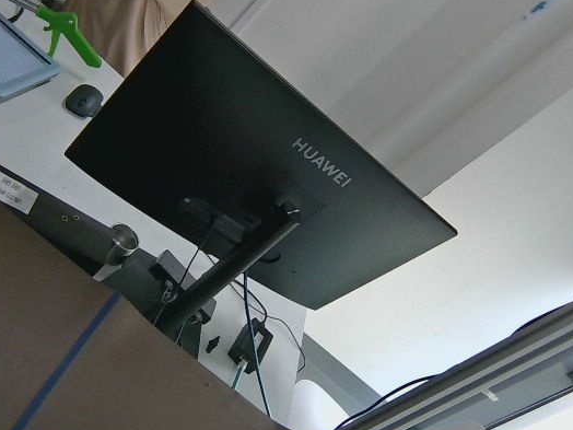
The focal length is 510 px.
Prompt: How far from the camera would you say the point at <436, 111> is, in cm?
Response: ~208.1 cm

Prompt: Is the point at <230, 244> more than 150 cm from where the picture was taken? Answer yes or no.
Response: no

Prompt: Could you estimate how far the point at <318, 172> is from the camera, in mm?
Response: ~717 mm

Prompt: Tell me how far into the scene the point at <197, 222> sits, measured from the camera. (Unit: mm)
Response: ~799 mm

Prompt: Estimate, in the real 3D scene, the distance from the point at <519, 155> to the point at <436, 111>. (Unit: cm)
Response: ~42.1 cm

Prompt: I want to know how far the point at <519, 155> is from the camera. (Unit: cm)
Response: ~178.0 cm

